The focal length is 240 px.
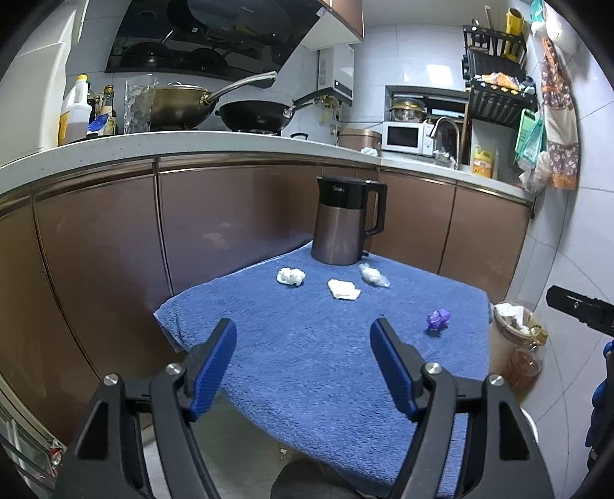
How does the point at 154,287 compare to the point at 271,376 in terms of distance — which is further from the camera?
the point at 154,287

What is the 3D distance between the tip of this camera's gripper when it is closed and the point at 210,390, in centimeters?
6.8

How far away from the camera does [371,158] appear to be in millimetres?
1094

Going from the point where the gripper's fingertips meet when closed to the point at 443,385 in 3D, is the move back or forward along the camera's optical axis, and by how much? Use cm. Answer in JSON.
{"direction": "back", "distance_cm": 6.9}

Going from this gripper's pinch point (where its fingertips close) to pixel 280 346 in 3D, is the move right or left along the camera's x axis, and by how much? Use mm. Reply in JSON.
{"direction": "left", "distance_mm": 37}

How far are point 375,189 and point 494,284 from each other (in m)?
0.980

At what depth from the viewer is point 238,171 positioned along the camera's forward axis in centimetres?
51.8

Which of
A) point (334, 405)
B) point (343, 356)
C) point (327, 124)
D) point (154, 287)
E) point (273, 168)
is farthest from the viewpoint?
point (327, 124)

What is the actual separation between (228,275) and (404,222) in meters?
1.034

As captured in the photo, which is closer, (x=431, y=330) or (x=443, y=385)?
(x=443, y=385)

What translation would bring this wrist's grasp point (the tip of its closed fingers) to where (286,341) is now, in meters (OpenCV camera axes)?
(-0.027, 0.102, 0.237)

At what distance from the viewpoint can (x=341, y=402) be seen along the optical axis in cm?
25.9

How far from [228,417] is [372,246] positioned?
1187mm

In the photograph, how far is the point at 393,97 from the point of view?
152.8 cm

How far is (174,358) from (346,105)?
2072 mm

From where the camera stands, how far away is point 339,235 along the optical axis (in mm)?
638

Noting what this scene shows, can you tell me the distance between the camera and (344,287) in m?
0.528

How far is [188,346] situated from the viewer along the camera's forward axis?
0.343 m

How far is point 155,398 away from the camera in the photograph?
0.055 metres

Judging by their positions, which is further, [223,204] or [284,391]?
[223,204]

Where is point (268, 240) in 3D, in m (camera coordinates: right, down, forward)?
(-0.102, -0.052, 0.670)

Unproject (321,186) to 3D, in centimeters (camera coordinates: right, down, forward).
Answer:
(5.0, -19.8, 62.8)

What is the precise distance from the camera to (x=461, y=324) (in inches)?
15.83

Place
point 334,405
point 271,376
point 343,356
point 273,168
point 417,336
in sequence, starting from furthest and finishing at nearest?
point 273,168
point 417,336
point 343,356
point 271,376
point 334,405

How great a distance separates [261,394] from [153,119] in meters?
0.728

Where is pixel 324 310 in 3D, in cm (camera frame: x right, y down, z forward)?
(4.0, 10.3, 45.5)

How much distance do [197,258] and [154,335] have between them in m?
0.210
